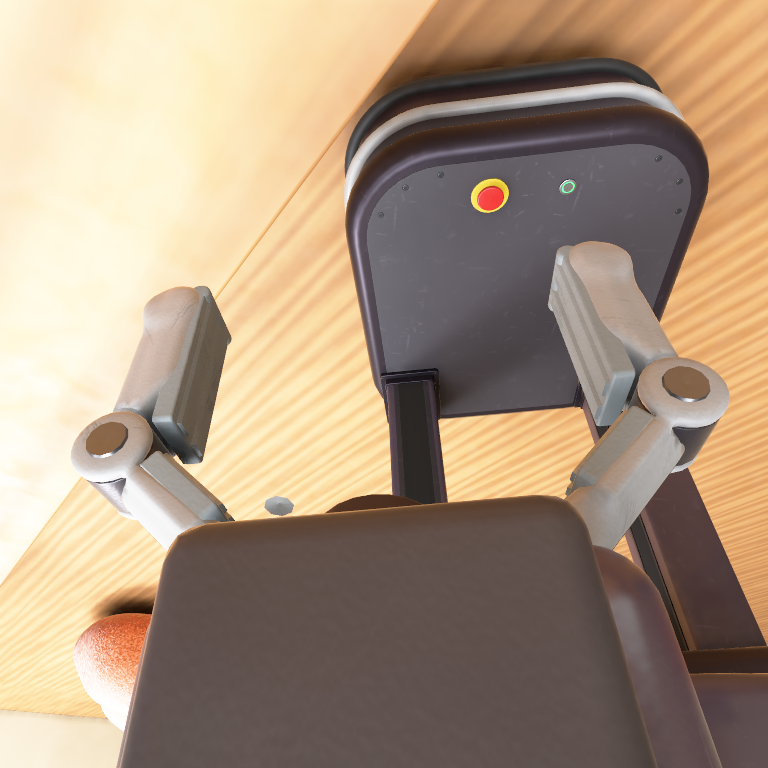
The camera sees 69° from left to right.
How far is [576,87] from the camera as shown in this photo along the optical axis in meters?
0.70

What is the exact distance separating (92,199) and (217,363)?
108 mm

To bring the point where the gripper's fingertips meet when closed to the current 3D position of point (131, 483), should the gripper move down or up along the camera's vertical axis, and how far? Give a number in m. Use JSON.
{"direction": "down", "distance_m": 0.035}

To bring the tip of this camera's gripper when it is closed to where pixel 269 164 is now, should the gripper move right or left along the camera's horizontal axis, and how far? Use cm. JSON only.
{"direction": "left", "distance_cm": 3.6}

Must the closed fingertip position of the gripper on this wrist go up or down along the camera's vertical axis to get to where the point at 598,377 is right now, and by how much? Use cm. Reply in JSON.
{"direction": "down", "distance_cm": 1.8}

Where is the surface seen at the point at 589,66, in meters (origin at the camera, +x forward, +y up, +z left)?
(0.753, 0.428, -0.277)

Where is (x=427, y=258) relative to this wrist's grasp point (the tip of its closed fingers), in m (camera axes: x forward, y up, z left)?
(0.664, 0.156, -0.061)

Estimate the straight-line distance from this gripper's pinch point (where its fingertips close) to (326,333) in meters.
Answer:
1.16

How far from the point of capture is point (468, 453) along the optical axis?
5.468 ft

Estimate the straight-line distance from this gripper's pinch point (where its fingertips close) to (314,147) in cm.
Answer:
7.8

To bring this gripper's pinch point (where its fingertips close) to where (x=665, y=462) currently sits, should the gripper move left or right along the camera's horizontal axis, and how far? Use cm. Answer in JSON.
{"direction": "right", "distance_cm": 4.2}

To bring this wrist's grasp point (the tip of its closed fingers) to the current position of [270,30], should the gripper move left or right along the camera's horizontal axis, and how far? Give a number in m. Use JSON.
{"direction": "left", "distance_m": 0.030}

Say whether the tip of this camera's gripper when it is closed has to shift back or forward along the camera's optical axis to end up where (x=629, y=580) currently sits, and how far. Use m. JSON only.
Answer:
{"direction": "back", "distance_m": 0.062}

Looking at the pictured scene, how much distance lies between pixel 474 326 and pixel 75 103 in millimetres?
764

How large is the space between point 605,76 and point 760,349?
92.3 cm

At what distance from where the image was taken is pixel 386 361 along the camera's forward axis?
3.095 ft

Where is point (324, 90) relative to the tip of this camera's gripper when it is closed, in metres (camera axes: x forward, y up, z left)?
(0.041, 0.064, 0.017)

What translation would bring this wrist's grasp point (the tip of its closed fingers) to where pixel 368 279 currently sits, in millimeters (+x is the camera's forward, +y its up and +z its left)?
(690, 132, 22)

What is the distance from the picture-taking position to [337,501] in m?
1.86

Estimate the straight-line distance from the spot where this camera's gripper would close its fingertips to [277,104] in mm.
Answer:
81
